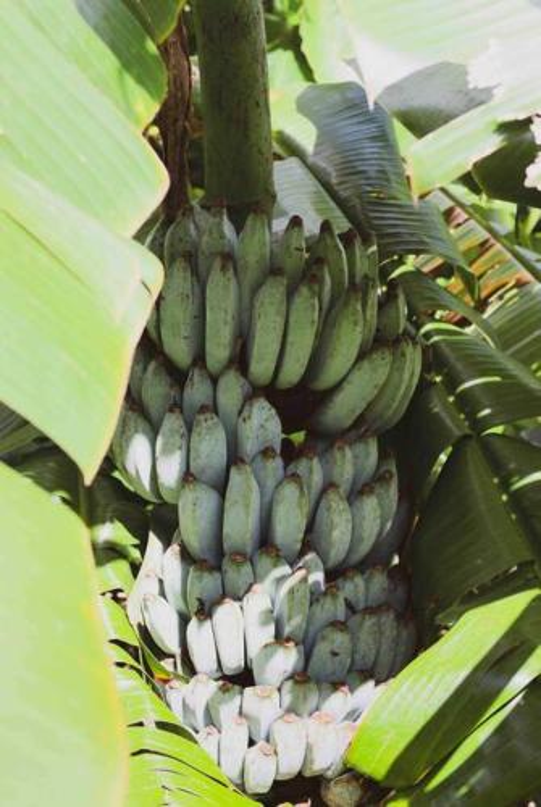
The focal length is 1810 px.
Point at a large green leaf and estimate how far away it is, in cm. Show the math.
Pixel: (364, 168)
Opposite edges: (302, 89), (451, 262)
Size in pixels = √((451 - 302)² + (262 - 89)²) = 228 px
Actual size ≈ 32.1 cm
Depth = focal length × actual size / size in pixels = 1810 × 32.1 / 228 = 254.8 cm
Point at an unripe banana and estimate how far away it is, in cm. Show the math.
Pixel: (252, 263)
Opposite edges: (244, 334), (257, 210)
Size in pixels = √((257 - 244)² + (334 - 210)²) = 125 px
Actual size ≈ 15.0 cm
Depth = focal length × actual size / size in pixels = 1810 × 15.0 / 125 = 217.2 cm
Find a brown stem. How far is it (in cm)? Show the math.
Pixel: (176, 118)
Opposite edges: (171, 218), (180, 18)
Size in pixels = √((180 - 171)² + (218 - 18)²) = 200 px
Actual size ≈ 25.0 cm
Depth = focal length × actual size / size in pixels = 1810 × 25.0 / 200 = 226.2 cm
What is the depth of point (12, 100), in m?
1.735
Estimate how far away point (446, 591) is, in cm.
219.7
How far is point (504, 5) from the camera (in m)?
1.788
